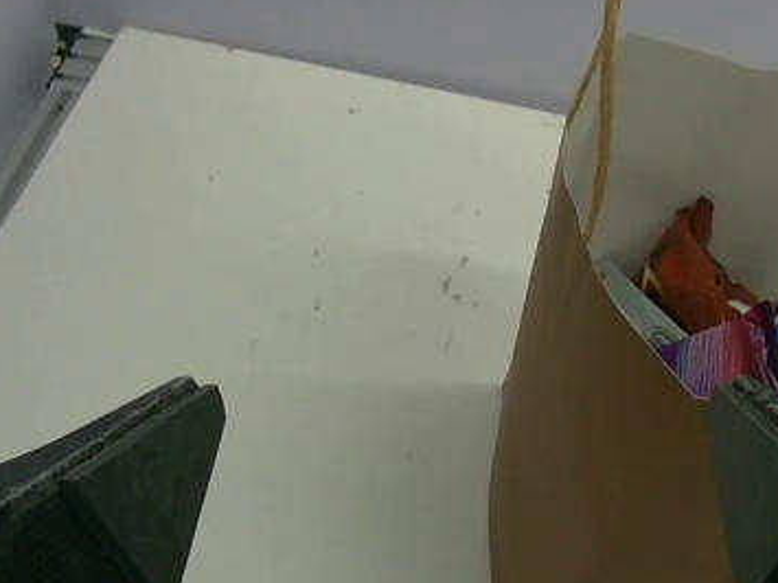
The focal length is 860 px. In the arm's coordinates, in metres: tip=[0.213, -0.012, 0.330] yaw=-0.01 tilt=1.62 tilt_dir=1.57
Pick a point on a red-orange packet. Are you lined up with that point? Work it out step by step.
Red-orange packet: pixel (689, 257)
Going straight down, the gripper lands: below the picture
Error right in the picture ~ 0.134 m
Error up in the picture ~ 0.217 m
Picture right, in the arm's axes = (cos(yaw), sin(yaw)) = (cos(-0.01), sin(-0.01)) = (1.000, -0.010)
Picture up, in the arm's axes = (-sin(yaw), cos(yaw)) = (0.010, 1.000)
Move = error right * picture right + error up * picture up = 0.134 * (1.000, -0.010) + 0.217 * (0.010, 1.000) = (0.136, 0.216) m
New position = tip + move = (0.213, -0.012) + (0.136, 0.216) = (0.349, 0.204) m
Distance to move = sqrt(0.136**2 + 0.216**2) = 0.255 m
Lined up (within 0.02 m)? 0.255 >= 0.02, so no
